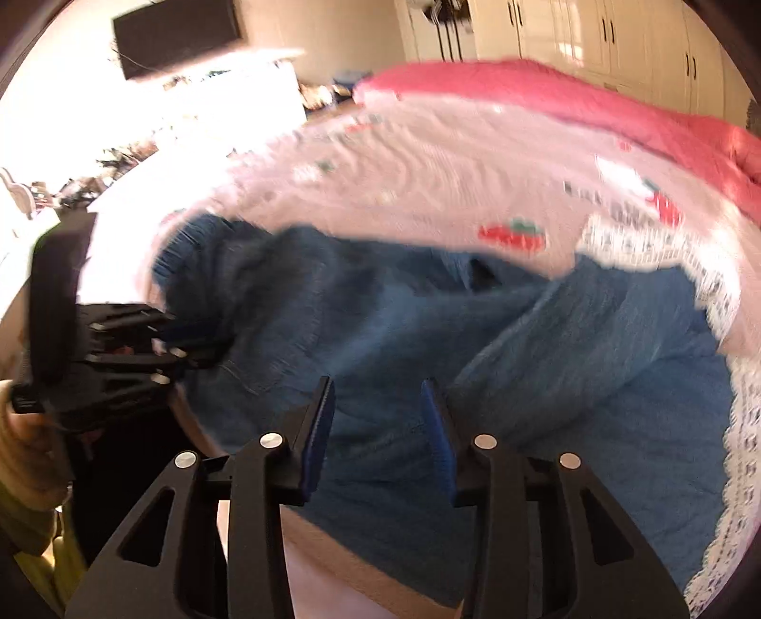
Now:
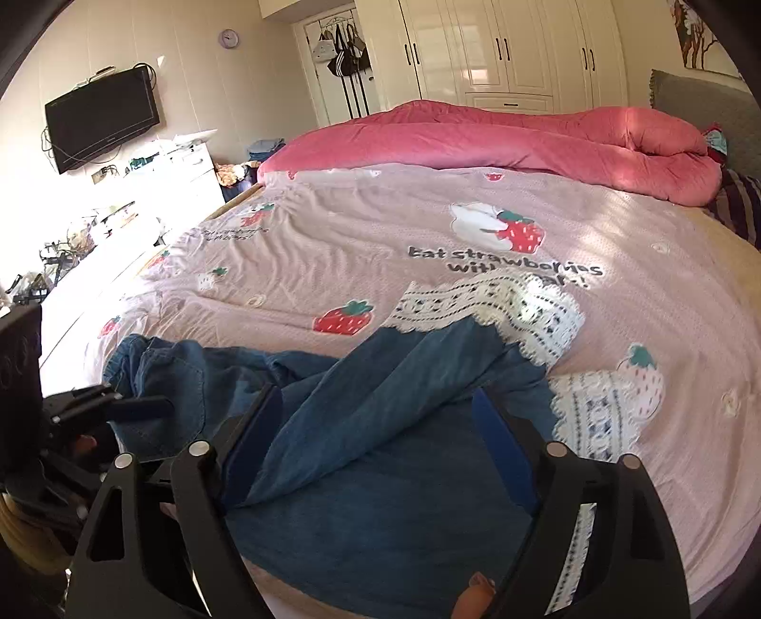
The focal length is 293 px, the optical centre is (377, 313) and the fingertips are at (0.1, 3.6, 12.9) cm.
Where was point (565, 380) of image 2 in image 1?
[735, 360]
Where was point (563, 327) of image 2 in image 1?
[732, 306]
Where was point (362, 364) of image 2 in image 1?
[582, 290]
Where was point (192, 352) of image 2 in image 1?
[308, 241]
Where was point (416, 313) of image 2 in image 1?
[607, 251]
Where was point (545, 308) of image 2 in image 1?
[722, 283]
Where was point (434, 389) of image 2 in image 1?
[665, 335]
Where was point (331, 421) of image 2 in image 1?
[558, 351]
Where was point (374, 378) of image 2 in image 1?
[599, 309]
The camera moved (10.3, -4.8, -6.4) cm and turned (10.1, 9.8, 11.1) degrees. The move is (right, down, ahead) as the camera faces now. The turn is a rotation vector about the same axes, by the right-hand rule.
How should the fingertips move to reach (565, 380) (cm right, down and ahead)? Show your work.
In image 1: (735, 360)
Lens distortion: too large to triangulate
Depth by eye ≈ 18.2 cm
Right of the camera ≈ 14.0 cm
Down from the camera ≈ 5.0 cm
Offset = (right, down, depth) - fingertips = (14.0, 5.0, 18.2) - (0.1, 3.6, 12.9) = (13.9, 1.4, 5.3) cm
Between the fingers? no
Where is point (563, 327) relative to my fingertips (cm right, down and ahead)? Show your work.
In image 1: (732, 306)
Lens distortion: too large to triangulate
Depth by eye ≈ 20.6 cm
Right of the camera ≈ 15.4 cm
Down from the camera ≈ 1.1 cm
Offset = (right, down, depth) - fingertips = (15.4, 1.1, 20.6) - (0.1, 3.6, 12.9) = (15.3, -2.5, 7.7) cm
Between the fingers? no
